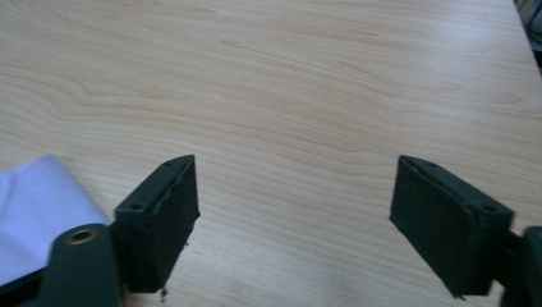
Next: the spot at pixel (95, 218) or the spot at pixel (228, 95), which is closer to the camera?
The spot at pixel (95, 218) is nearer the lens.

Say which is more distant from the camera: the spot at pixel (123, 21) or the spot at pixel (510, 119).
The spot at pixel (123, 21).

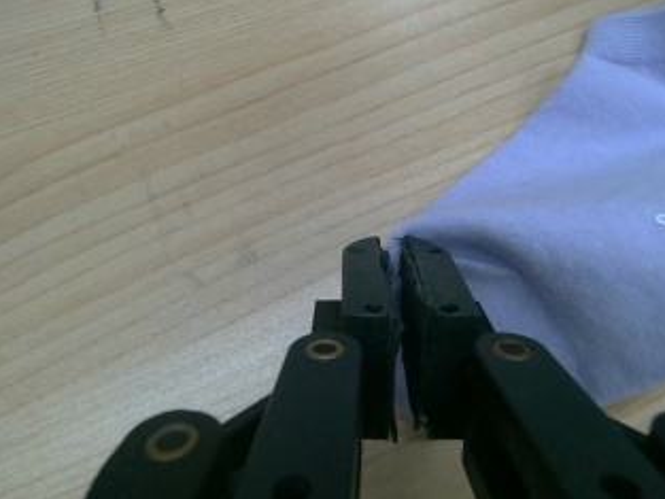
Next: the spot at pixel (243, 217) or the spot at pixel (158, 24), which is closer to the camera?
The spot at pixel (243, 217) is nearer the lens.

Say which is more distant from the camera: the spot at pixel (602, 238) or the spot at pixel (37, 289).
The spot at pixel (37, 289).

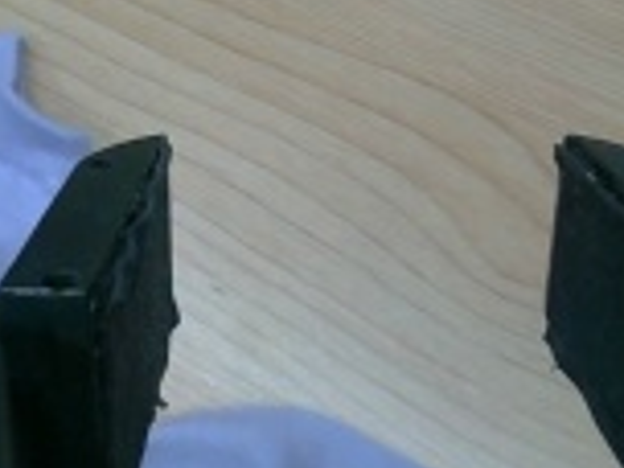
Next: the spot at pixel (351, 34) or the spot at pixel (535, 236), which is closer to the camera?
The spot at pixel (535, 236) is nearer the lens.

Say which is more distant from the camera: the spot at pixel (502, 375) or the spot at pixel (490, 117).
The spot at pixel (490, 117).

